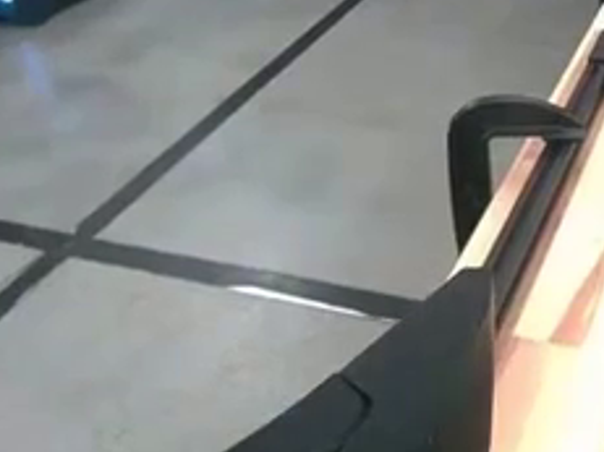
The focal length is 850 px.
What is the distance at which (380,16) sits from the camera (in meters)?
3.112

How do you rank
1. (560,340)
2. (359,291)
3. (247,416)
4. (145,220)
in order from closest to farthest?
(560,340) < (247,416) < (359,291) < (145,220)

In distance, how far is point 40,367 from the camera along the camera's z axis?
1937 mm

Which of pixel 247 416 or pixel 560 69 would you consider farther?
pixel 560 69

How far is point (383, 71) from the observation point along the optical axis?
2.753 m

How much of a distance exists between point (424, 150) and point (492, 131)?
1725 mm

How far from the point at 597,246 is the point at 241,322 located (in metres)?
1.435

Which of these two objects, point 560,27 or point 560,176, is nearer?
point 560,176

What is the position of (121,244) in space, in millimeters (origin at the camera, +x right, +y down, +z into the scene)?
(-419, 39, 2243)

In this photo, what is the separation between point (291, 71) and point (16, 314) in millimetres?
1192

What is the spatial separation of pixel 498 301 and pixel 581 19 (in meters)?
2.582

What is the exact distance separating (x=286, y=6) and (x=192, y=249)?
58.63 inches

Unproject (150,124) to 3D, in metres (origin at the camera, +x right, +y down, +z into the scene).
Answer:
(-0.442, -0.316, 2.750)

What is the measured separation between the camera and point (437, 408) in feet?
0.225

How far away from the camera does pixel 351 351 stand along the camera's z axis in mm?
1770

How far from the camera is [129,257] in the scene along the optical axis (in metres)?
2.194

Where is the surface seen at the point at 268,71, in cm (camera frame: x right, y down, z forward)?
(-10.3, -51.5, 290.3)

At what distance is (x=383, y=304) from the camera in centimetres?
184.9

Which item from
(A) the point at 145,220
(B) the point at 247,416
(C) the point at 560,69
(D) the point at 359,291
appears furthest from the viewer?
(C) the point at 560,69

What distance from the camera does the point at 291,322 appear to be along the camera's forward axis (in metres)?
1.876

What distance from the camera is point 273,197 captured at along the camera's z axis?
2.288 meters

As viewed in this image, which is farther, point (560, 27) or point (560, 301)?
point (560, 27)

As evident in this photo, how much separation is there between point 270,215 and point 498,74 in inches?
35.20
